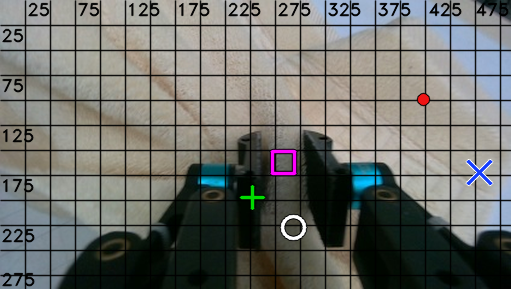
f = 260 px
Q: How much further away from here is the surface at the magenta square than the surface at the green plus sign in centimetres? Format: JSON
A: {"value_cm": 3.6}
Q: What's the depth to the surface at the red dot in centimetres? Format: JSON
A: {"value_cm": 16.5}
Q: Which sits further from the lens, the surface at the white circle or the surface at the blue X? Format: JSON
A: {"value": "surface at the blue X"}
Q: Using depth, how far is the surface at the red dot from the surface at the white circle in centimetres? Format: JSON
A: {"value_cm": 12.8}
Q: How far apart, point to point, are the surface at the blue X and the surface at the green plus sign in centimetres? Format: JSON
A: {"value_cm": 15.3}
